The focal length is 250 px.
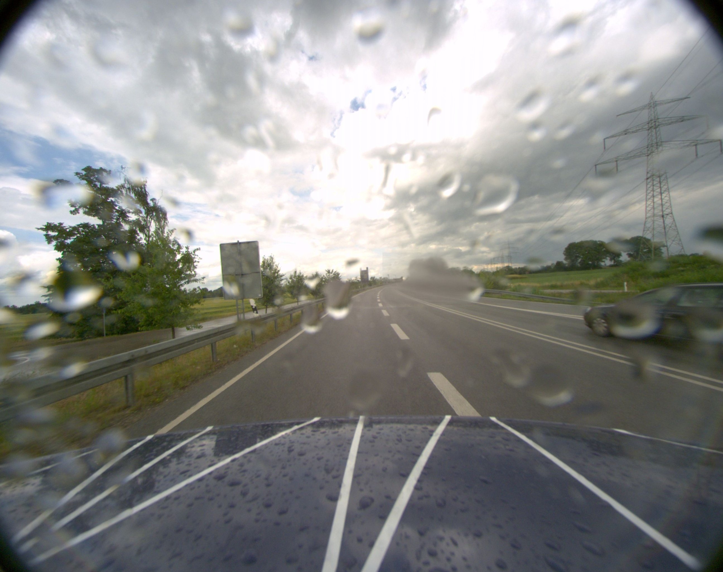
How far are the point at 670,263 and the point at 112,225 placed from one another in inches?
2786

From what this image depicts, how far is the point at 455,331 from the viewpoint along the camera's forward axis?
914 cm

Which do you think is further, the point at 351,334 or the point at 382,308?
the point at 382,308

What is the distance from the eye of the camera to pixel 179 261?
38.8 feet

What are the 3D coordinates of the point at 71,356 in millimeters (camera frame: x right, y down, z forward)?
(-18358, 4263, 15980)

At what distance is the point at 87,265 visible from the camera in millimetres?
24659

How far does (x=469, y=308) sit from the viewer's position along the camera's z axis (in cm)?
1668

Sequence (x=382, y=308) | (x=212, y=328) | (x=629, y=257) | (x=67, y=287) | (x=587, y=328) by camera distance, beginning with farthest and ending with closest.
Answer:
1. (x=629, y=257)
2. (x=67, y=287)
3. (x=212, y=328)
4. (x=382, y=308)
5. (x=587, y=328)

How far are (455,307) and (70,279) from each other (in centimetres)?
3458

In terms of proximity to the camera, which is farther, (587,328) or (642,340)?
(587,328)

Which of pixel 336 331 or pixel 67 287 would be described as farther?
pixel 67 287

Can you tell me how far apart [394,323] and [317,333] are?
373cm

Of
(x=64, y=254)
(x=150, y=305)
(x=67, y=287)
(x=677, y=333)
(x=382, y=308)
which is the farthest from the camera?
(x=64, y=254)

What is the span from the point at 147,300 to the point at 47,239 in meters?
26.9

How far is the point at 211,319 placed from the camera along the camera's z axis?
34.1 meters

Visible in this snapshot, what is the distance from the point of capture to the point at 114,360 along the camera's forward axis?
500 inches

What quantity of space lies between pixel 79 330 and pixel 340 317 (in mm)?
26201

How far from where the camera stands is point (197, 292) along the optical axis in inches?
499

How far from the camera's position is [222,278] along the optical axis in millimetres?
10263

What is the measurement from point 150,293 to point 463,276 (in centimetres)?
4630

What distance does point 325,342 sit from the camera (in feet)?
25.6

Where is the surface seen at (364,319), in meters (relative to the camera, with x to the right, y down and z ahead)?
(0.06, 1.55, 12.97)

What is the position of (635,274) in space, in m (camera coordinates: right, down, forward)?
(40.58, -2.13, 37.83)
